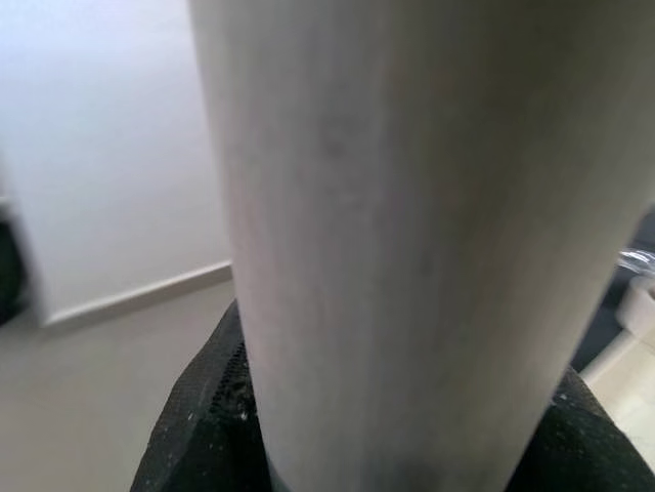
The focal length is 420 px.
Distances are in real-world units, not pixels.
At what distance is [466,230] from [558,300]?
1.8cm

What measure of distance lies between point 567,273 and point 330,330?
0.099ft

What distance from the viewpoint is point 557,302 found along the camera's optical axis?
52 mm

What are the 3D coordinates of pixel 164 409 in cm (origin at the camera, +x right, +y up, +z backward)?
(-2.5, -2.5, -6.3)

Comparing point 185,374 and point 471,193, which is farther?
point 185,374

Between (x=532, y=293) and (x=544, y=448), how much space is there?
0.029 m

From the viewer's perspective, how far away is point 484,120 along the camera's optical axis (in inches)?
1.55

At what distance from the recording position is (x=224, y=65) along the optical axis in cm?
4.6

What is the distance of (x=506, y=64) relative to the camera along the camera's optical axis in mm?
37

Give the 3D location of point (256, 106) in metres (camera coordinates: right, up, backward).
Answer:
(-0.008, 0.016, -0.045)

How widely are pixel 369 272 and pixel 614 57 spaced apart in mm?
32

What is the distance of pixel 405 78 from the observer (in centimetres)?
3.9

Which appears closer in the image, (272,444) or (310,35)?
(310,35)

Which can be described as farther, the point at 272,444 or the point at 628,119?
the point at 272,444

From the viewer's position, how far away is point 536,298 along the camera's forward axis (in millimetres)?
51

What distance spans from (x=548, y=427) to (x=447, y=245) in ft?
0.125

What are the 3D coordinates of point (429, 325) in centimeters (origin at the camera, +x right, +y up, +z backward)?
(1.3, -1.0, -5.1)

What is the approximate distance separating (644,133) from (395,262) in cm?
2.9

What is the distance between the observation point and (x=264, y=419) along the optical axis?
0.062 m

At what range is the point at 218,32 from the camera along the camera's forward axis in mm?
45

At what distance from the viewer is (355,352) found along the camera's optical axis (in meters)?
0.055
